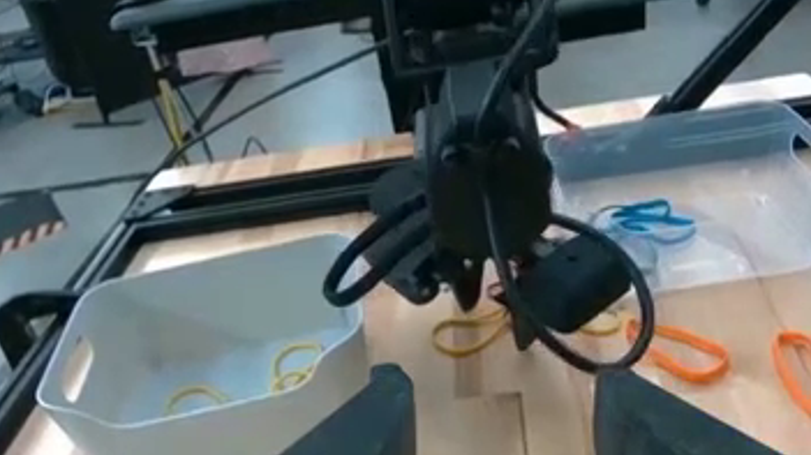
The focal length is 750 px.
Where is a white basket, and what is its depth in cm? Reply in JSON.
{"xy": [188, 326], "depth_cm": 55.3}
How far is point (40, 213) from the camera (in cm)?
304.1
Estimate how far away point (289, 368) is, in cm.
53.9
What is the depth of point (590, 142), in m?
0.679
